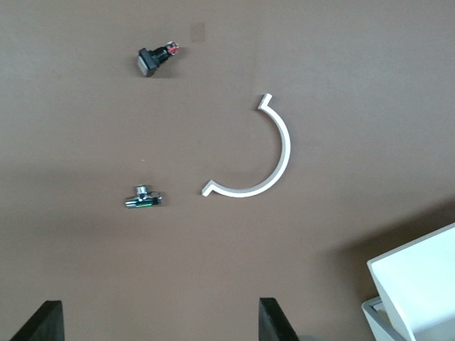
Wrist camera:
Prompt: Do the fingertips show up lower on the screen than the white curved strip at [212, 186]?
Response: yep

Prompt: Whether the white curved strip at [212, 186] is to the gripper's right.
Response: yep

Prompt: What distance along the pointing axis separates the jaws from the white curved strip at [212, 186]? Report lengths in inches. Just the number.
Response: 15.5

